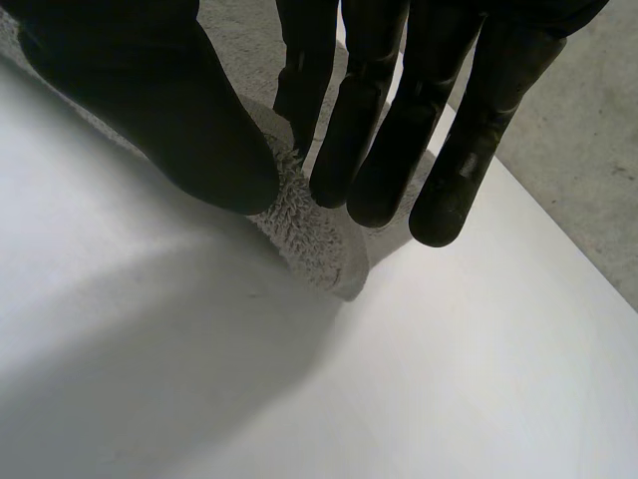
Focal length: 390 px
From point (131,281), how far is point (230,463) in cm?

About 8.6cm

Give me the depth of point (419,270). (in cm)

About 30.8cm

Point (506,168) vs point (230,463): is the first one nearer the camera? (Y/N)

N

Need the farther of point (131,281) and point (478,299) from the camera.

Point (478,299)

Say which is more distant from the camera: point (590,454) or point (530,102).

Point (530,102)

